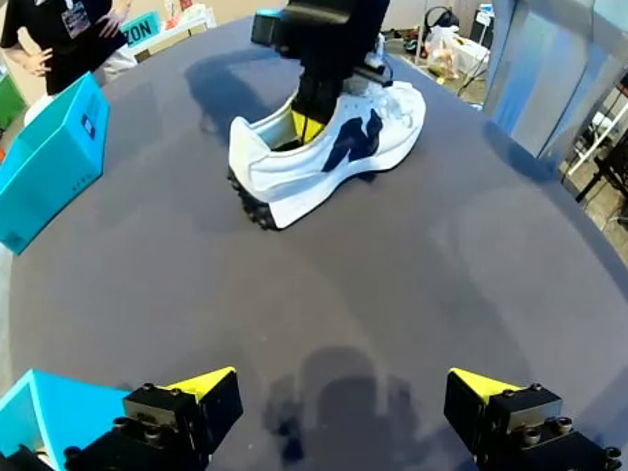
Operator: which one closer to camera, the spot at column 542, row 113 or the spot at column 470, row 221?
Robot: The spot at column 470, row 221
Operator: What's the 3D distance the spot at column 366, row 47 to the shoe at column 326, row 154 in meters?
Robot: 0.116 m
Operator: What depth does the camera see the spot at column 242, row 371 at in meters?
Robot: 0.249 m
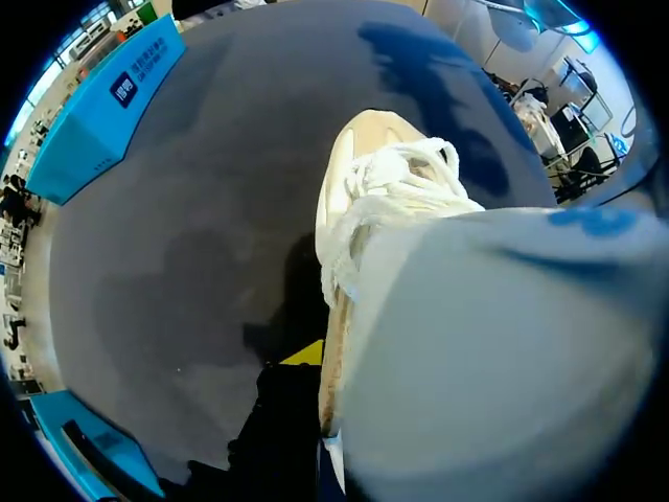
Operator: which one closer to camera, the spot at column 222, row 93 or the spot at column 276, row 351?
Robot: The spot at column 276, row 351
Operator: What's the 3D distance the spot at column 314, row 135 to the spot at column 294, row 335 in meters?
Robot: 0.182 m
Operator: What depth does the camera see the spot at column 294, row 335 at in meters?
Robot: 0.161 m
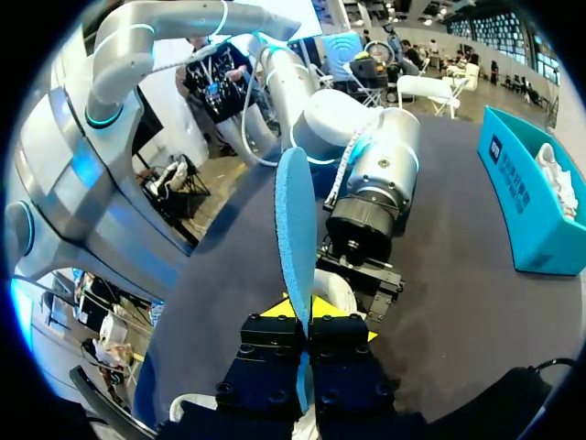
Operator: which one closer to camera, the spot at column 454, row 248 or the spot at column 170, row 130?
Robot: The spot at column 454, row 248
Operator: What's the 3D distance the spot at column 416, row 93 to the spot at column 354, row 178 in meters?
Robot: 1.376 m
Operator: What depth does the camera see the spot at column 354, row 178 at in meters?
Robot: 0.246 m
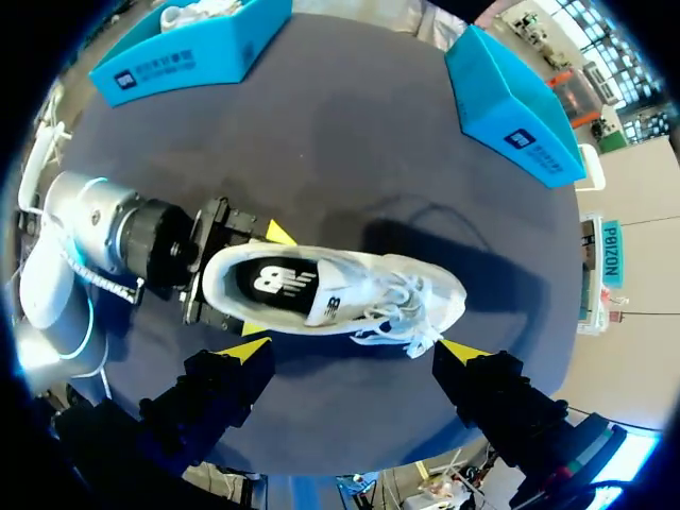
Operator: which one closer to camera, the insole at column 292, row 285 or the spot at column 273, row 158?
Robot: The insole at column 292, row 285
Operator: What's the 3D distance the spot at column 273, row 158 to the spot at column 432, row 417 in meters?
Robot: 0.472 m
Operator: What depth does the camera see the spot at column 444, row 117 at in meters?
Robot: 0.334 m
